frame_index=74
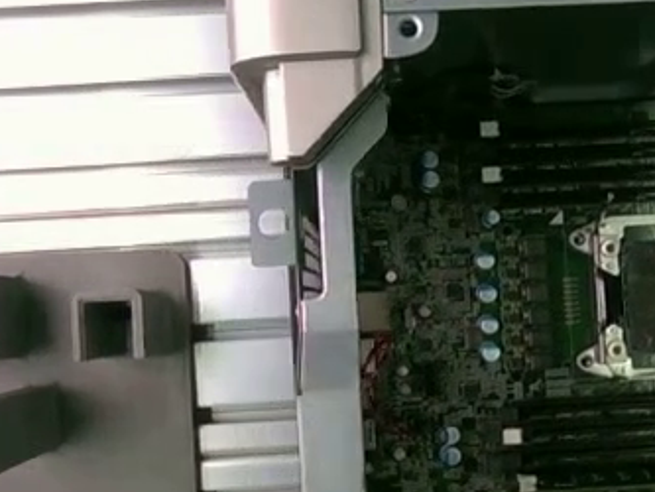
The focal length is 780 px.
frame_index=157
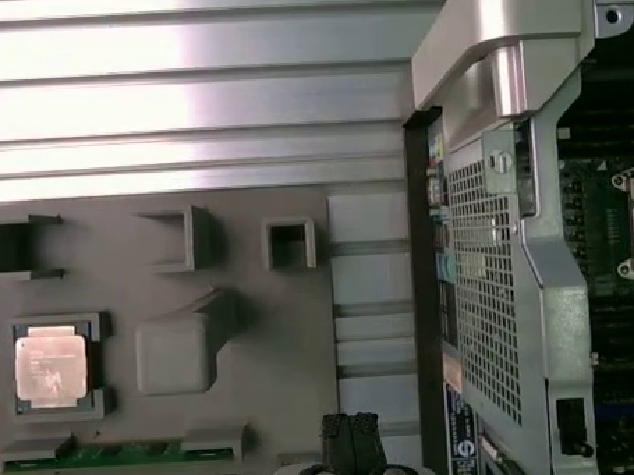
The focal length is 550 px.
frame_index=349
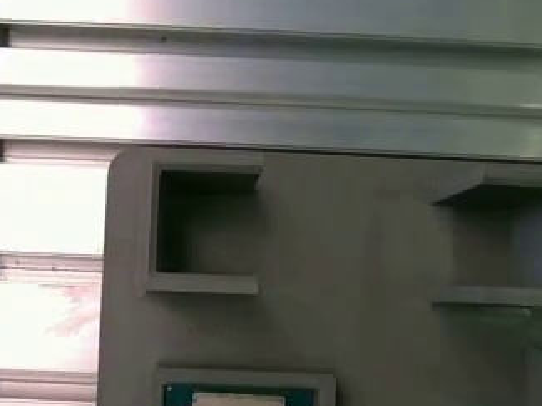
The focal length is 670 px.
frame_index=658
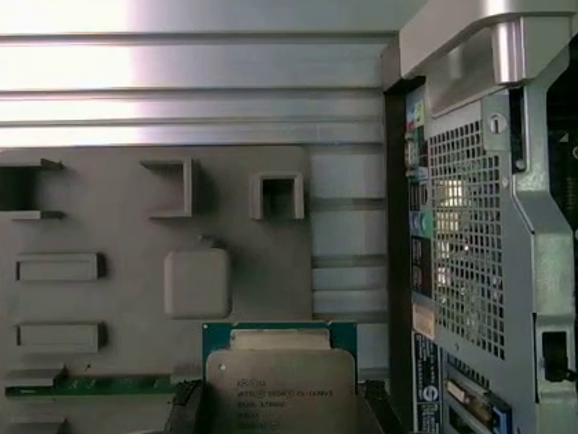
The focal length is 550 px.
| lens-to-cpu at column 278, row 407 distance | 16cm |
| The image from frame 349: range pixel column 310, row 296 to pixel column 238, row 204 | 4cm |
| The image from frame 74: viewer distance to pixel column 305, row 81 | 21cm |
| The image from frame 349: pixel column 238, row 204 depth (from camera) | 22cm |
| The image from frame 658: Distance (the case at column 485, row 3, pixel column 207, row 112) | 21cm |
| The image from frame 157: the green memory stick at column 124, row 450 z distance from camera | 34cm |
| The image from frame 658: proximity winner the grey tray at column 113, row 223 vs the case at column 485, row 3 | the case |
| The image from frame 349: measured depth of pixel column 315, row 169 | 23cm |
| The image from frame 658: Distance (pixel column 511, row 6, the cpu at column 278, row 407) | 18cm |
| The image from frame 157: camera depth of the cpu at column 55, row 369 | 34cm |
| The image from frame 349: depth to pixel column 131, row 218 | 22cm |
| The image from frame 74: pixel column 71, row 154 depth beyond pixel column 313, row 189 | 16cm |
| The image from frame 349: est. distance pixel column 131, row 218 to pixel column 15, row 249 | 4cm |
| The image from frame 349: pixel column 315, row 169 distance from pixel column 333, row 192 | 1cm |
